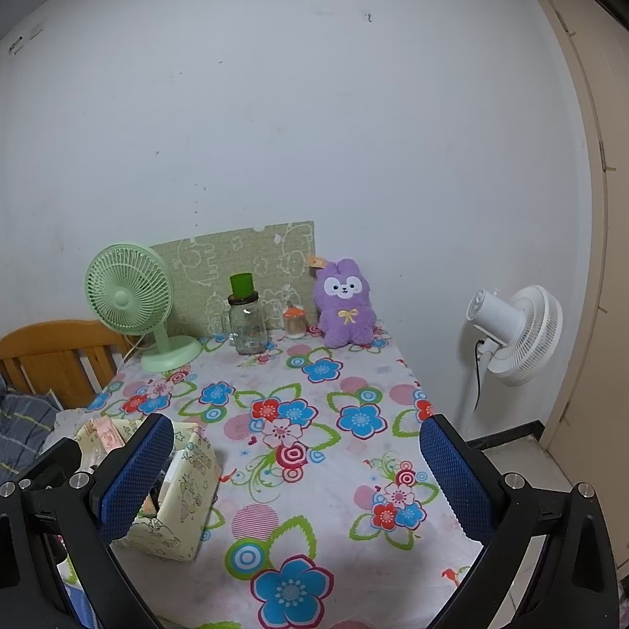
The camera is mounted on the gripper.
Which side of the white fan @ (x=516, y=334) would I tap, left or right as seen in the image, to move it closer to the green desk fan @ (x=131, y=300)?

right

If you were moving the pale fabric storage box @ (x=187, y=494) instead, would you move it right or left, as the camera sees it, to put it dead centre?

right

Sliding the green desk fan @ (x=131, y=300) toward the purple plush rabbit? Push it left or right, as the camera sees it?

right

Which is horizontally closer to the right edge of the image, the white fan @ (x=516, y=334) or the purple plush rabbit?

the white fan

